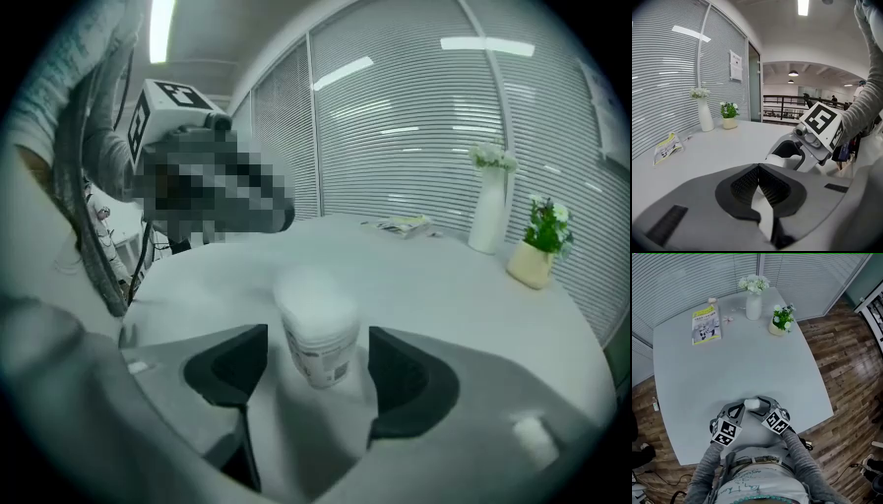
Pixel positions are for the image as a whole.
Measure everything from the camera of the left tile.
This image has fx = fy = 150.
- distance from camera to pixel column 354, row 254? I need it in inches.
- around 13.2 inches
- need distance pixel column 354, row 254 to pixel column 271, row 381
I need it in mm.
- around 285 millimeters
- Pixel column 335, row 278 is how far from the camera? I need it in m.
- around 0.249 meters
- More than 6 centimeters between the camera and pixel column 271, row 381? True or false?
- true
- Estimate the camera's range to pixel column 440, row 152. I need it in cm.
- around 49.2 centimeters
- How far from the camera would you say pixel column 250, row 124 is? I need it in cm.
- around 147.1 centimeters
